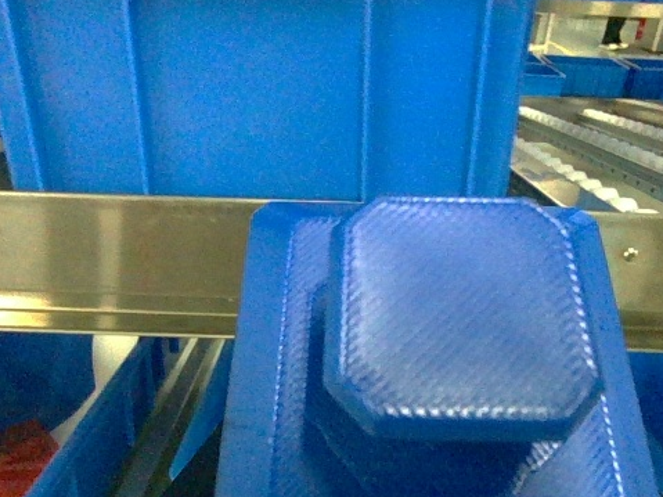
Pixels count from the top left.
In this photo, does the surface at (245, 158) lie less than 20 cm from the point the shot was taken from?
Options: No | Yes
No
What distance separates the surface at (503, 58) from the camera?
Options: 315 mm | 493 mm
315 mm
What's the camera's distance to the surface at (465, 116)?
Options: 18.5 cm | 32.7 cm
32.7 cm
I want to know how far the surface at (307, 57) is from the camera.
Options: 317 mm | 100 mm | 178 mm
317 mm
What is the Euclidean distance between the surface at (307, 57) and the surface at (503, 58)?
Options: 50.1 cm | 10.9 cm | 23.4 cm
10.9 cm
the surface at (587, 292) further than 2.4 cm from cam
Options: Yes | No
Yes
